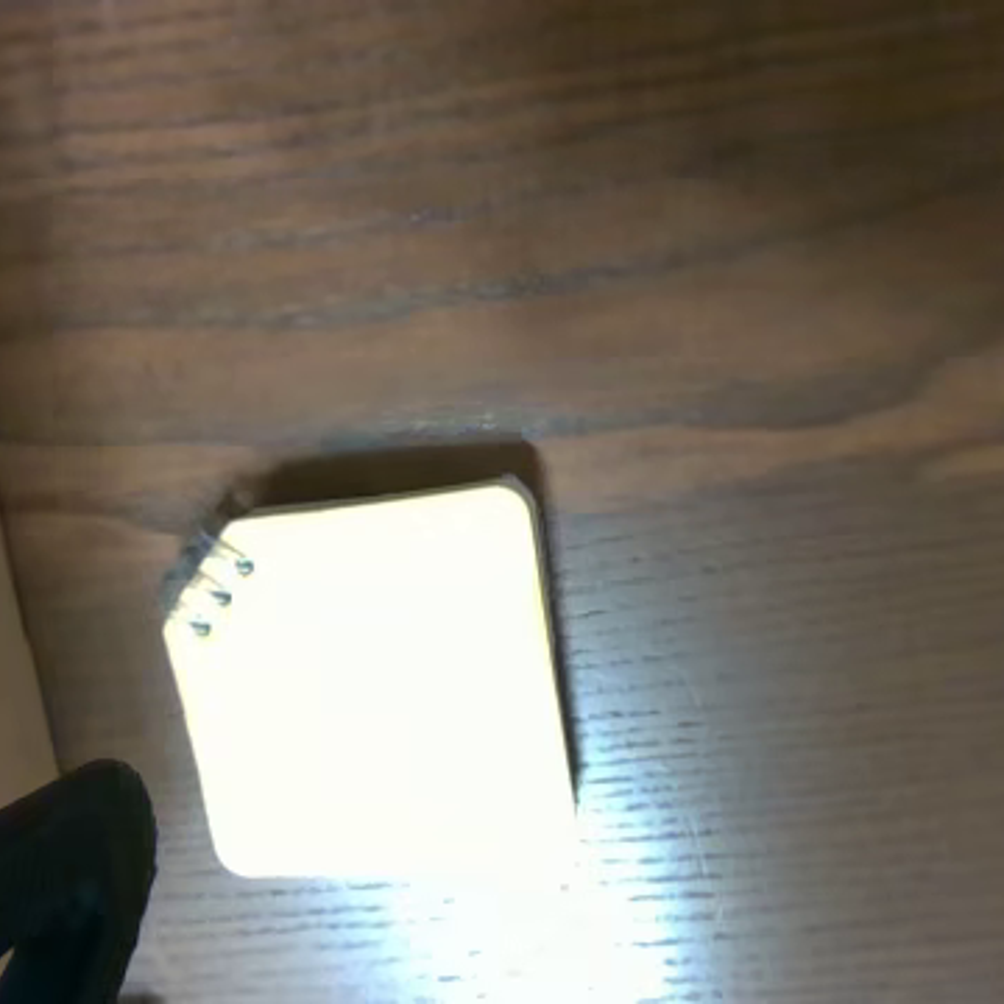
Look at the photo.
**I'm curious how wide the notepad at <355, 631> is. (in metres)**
about 0.079 m

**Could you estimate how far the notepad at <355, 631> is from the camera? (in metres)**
about 0.184 m

